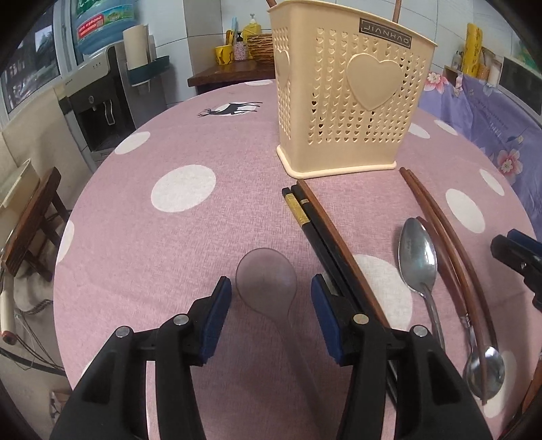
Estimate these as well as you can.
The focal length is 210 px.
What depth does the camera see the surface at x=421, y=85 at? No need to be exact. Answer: Around 12 cm
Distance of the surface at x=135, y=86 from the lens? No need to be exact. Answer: Around 48 cm
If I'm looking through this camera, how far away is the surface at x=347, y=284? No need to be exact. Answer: Around 12 cm
